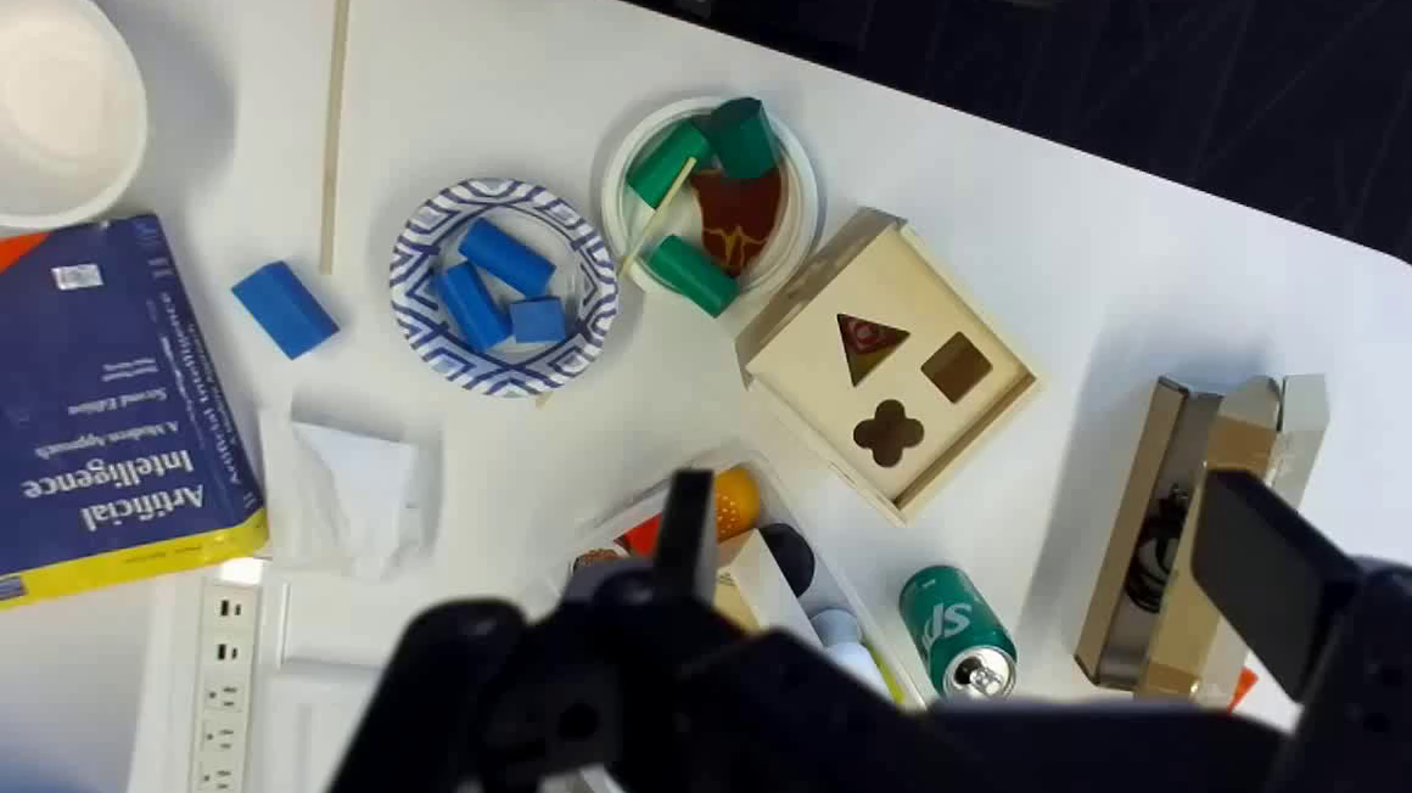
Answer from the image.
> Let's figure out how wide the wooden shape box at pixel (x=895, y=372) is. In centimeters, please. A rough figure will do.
18
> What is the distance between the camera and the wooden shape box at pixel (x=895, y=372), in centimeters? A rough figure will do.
64
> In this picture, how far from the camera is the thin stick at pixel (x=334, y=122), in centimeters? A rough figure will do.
61
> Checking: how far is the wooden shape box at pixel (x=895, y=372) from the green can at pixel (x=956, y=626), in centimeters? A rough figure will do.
21
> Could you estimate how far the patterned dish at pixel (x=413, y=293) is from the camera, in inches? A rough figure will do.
24
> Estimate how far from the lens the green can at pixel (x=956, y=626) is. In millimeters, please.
687
